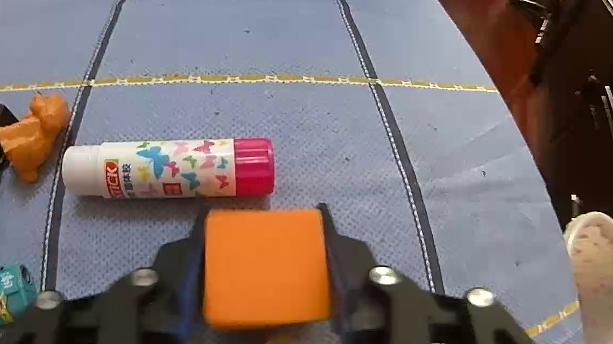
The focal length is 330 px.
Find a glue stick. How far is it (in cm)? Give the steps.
Location: (168, 169)
Endpoints: (167, 141), (169, 198)
Span in pixels = √((169 - 167)² + (198 - 141)²) = 57 px
Real span ≈ 2.2 cm
Depth = focal length × real span / span in pixels = 330 × 2.2 / 57 = 12.7 cm
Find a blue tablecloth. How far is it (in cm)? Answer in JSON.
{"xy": [243, 31], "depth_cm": 19.9}
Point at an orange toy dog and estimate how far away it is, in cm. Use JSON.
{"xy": [33, 134], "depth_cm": 12.3}
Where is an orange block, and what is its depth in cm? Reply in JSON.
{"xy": [266, 266], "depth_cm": 8.9}
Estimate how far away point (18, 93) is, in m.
0.159
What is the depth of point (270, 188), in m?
0.126
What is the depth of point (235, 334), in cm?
10.4
